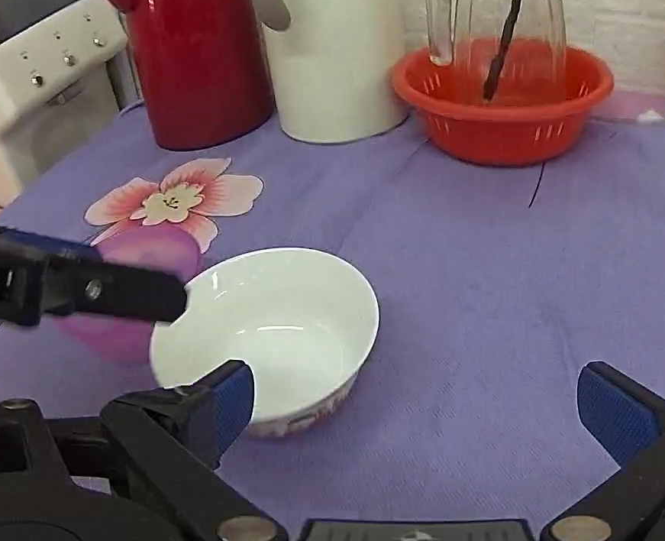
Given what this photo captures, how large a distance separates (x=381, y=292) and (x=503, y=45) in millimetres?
225

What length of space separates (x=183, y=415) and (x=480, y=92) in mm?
416

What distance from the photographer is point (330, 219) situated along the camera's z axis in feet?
1.382

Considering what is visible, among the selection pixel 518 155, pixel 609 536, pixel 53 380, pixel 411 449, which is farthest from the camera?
pixel 518 155

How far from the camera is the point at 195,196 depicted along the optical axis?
18.81 inches

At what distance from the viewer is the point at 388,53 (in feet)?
1.588

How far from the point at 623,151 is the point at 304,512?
1.253 feet

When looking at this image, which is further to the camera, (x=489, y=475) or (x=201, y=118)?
(x=201, y=118)

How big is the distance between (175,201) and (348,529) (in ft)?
1.471

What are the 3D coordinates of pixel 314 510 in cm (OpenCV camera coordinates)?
(-1.1, 11.1, 24.8)

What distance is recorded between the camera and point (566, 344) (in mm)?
294

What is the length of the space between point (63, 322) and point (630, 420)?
1.230 ft

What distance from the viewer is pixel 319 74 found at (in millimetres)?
476

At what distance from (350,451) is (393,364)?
58 millimetres

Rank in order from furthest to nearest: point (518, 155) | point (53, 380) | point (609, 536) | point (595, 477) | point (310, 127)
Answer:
point (310, 127) → point (518, 155) → point (53, 380) → point (595, 477) → point (609, 536)

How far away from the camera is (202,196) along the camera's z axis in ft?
1.560

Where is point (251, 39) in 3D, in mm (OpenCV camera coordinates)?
(-88, -232, 545)

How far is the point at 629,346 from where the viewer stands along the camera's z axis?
28.2 cm

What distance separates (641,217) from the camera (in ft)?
1.190

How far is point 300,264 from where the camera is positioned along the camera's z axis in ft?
1.021

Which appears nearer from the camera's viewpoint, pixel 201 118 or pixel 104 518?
pixel 104 518

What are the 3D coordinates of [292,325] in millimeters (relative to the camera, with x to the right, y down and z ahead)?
(-23, 30, 318)

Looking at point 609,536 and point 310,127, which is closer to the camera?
point 609,536
